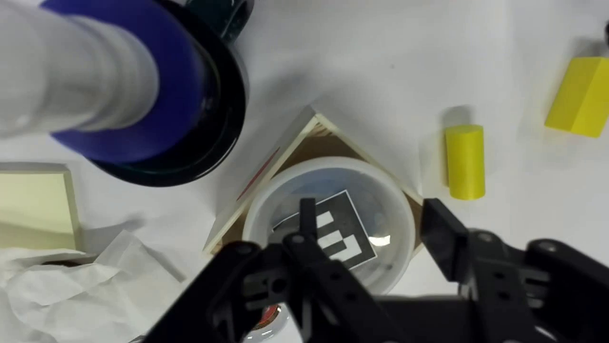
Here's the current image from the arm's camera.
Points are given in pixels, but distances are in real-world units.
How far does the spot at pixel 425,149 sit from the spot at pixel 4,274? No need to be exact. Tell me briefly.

roughly 15 inches

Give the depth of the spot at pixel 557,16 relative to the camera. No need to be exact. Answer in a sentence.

The spot at pixel 557,16 sits about 11 inches away.

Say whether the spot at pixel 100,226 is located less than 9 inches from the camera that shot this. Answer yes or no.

no

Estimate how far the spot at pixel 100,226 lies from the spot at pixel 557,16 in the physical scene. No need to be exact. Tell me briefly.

~17 inches

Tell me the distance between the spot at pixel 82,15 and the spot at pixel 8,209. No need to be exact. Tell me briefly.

Looks like 11 inches.

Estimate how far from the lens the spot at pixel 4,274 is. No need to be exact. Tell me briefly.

Maybe 11 inches.

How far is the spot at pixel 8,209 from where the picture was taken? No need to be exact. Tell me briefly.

11 inches from the camera.

